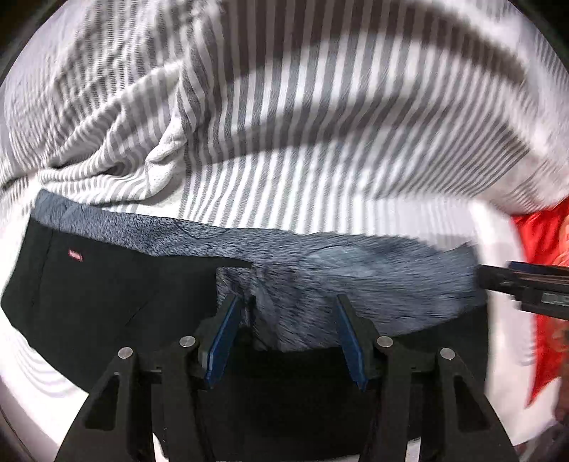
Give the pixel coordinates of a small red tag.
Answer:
[75,255]

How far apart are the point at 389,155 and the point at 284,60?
0.132m

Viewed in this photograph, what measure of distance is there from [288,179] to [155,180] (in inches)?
5.55

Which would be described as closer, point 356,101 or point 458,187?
point 356,101

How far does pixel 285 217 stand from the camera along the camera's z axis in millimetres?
205

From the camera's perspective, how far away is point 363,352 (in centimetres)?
6.7

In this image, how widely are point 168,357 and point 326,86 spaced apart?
7.63 inches

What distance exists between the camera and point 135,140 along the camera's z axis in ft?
0.583

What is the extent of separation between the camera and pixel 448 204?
22.2cm

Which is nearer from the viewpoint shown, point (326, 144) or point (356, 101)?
point (356, 101)

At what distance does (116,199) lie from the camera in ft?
0.626

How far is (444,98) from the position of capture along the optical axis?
11.9 centimetres

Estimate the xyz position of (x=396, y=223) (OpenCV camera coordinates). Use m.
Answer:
(0.118, -0.016, 0.210)

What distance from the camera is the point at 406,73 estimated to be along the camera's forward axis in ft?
0.372

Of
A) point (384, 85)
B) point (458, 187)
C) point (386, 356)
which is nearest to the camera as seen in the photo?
point (386, 356)

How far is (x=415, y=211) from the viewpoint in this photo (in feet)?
0.706

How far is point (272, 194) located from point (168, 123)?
0.441 feet

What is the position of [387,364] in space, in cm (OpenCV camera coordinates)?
(3.4, 4.2, 5.8)

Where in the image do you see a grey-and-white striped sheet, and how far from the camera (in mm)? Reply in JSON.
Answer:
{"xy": [320, 124], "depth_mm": 173}
